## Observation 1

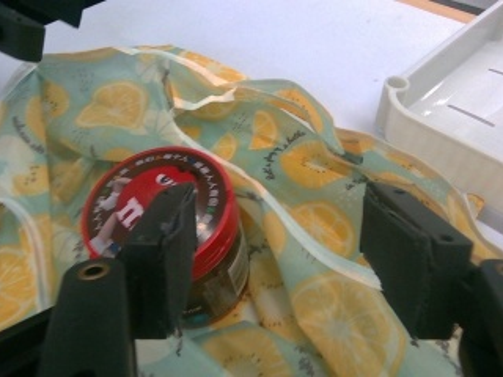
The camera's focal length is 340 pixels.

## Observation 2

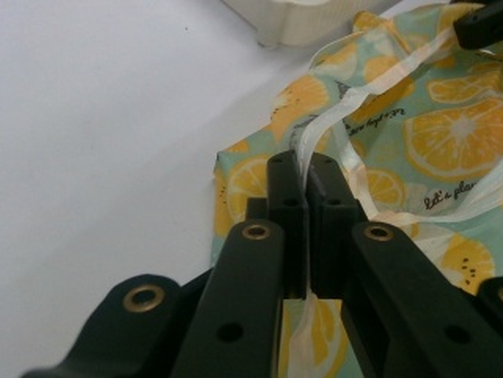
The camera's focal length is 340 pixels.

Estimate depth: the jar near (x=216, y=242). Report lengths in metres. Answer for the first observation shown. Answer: 0.131 m.
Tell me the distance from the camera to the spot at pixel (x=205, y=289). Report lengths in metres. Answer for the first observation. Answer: 0.146 m.
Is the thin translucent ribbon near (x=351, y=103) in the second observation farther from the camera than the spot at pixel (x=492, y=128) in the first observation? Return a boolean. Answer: False
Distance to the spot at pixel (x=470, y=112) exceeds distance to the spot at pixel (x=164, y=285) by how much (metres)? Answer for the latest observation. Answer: 0.091 m.
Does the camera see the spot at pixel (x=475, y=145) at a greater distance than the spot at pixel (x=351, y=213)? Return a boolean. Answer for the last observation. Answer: True
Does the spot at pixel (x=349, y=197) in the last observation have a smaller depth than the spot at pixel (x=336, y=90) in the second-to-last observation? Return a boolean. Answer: True
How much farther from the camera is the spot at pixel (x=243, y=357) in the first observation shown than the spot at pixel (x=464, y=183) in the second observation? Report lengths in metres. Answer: 0.022 m.
